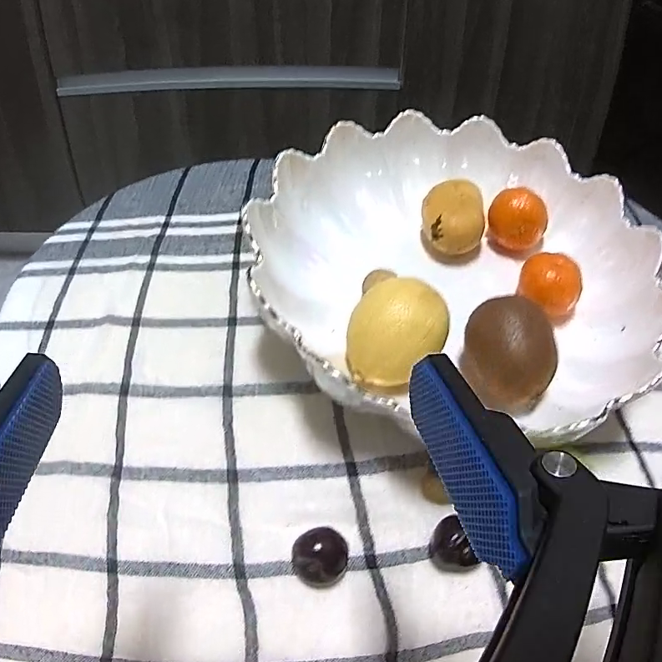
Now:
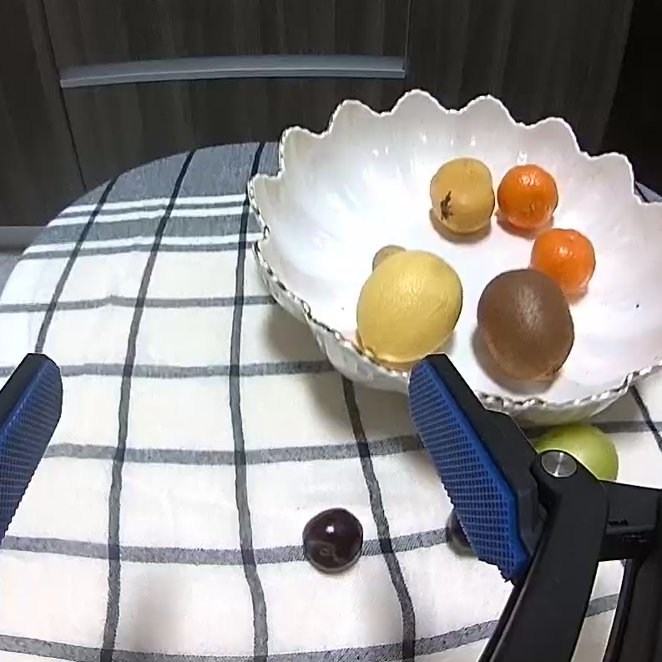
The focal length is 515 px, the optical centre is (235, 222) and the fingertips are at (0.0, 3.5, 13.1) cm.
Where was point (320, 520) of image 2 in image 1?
[307, 538]
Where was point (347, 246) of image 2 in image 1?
[339, 270]
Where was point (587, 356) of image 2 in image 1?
[571, 380]
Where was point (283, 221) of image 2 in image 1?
[276, 245]
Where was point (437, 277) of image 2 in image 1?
[424, 304]
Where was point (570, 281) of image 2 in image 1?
[557, 305]
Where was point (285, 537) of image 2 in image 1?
[276, 552]
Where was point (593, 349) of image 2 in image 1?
[578, 373]
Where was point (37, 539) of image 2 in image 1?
[39, 553]
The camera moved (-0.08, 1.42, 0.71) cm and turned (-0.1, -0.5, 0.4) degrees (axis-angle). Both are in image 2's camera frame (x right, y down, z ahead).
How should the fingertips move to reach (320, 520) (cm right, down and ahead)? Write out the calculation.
Same point in image 1: (307, 538)
Lens distortion: too large to triangulate
Estimated depth: about 18.6 cm
Right of the camera: about 3.5 cm
Down from the camera: about 12.4 cm
Offset = (right, down, depth) - fingertips = (3.5, 12.4, 18.6) - (0.0, 3.5, 13.1) = (3.5, 8.9, 5.5) cm
Would the fingertips close on that exact spot? no
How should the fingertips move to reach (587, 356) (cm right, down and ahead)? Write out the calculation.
Same point in image 1: (571, 380)
Lens distortion: too large to triangulate
Estimated depth: about 24.4 cm
Right of the camera: about 20.7 cm
Down from the camera: about 7.9 cm
Offset = (right, down, depth) - fingertips = (20.7, 7.9, 24.4) - (0.0, 3.5, 13.1) = (20.7, 4.4, 11.3) cm
Would the fingertips close on that exact spot? no
